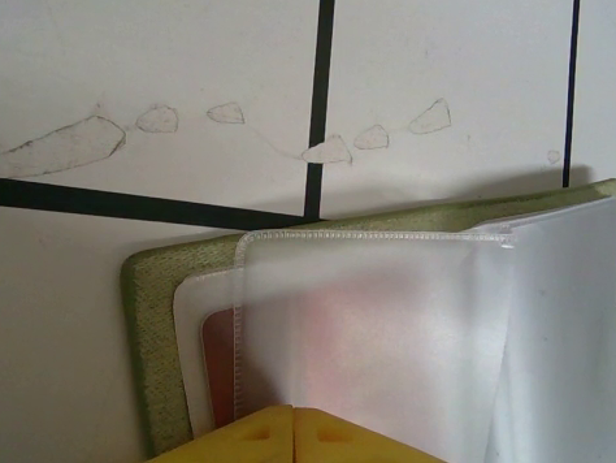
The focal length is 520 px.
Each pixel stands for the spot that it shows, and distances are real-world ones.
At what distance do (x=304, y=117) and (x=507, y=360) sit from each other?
76 millimetres

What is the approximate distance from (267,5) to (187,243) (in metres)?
0.047

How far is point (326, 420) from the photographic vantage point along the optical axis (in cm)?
8.4

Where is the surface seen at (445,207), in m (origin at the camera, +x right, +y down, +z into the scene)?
(0.032, -0.006, 0.125)

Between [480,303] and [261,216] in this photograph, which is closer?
[261,216]

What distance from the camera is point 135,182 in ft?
0.270

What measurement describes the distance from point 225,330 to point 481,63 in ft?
0.324

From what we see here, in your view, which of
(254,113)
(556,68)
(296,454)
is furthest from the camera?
(556,68)

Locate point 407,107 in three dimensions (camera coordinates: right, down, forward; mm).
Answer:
(23, -29, 121)

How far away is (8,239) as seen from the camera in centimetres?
7.1

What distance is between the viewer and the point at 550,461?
0.137 meters

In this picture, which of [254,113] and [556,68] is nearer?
[254,113]

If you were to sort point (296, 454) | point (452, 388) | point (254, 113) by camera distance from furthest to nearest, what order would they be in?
1. point (452, 388)
2. point (254, 113)
3. point (296, 454)

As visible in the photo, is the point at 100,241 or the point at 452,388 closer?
the point at 100,241

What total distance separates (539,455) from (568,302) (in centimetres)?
4.1

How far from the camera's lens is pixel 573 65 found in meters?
0.168

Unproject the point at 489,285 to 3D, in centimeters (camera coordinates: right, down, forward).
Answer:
(4.2, 1.2, 12.0)

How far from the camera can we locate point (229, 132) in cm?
9.3

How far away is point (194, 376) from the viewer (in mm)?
87

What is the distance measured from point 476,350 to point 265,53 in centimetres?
8.1

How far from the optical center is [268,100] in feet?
0.321

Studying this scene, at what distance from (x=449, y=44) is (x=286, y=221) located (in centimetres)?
6.6

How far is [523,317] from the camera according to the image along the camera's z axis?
0.127m
